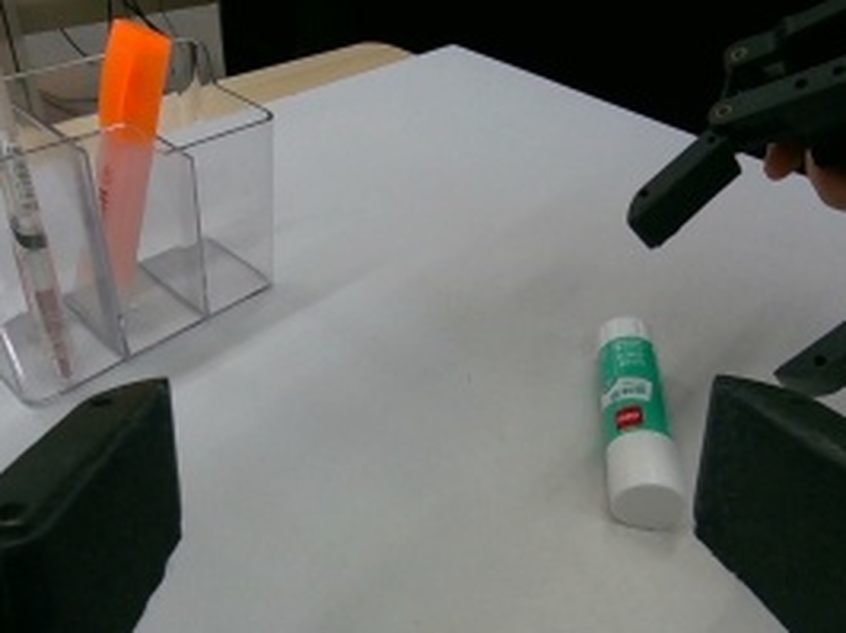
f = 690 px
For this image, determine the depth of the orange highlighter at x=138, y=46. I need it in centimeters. 25.3 cm
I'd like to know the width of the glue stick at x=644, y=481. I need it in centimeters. 2.3 cm
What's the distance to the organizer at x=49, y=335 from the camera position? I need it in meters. 0.256 m
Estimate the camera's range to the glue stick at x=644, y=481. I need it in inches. 9.4 in
